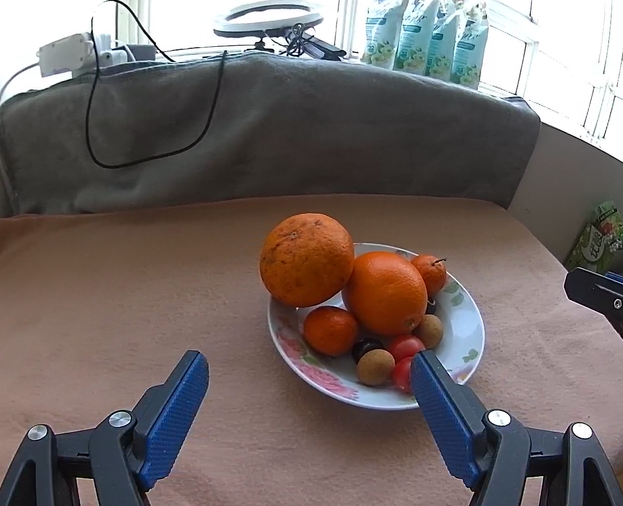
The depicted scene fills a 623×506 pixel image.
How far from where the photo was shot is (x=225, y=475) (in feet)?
0.51

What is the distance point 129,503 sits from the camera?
41 mm

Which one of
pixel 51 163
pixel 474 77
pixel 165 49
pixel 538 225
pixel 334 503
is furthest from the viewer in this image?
pixel 165 49

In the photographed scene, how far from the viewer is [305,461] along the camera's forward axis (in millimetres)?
168

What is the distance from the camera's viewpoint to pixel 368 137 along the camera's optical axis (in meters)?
0.38

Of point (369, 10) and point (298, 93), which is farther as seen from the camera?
point (369, 10)

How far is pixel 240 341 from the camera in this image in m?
0.24

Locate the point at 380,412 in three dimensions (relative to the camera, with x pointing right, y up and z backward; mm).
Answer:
(49, -111, -199)

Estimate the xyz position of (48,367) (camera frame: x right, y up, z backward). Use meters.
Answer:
(-0.230, -0.095, -0.190)

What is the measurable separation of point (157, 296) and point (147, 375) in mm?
87

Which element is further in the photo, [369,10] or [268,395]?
[369,10]

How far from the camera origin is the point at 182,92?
11.78 inches

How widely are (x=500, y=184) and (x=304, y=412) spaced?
0.48 m

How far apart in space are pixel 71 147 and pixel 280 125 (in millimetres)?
272

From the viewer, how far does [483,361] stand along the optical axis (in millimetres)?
237

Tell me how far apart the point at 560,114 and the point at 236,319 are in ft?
6.08

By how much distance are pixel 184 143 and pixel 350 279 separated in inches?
9.76

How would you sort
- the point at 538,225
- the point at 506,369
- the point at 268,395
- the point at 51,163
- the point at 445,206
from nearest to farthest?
the point at 268,395 → the point at 506,369 → the point at 51,163 → the point at 445,206 → the point at 538,225

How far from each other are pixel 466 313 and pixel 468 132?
0.936ft

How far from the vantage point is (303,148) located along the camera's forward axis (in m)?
0.36

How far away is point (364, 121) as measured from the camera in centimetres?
36.2

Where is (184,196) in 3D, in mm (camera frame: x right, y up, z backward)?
(-156, 71, -363)
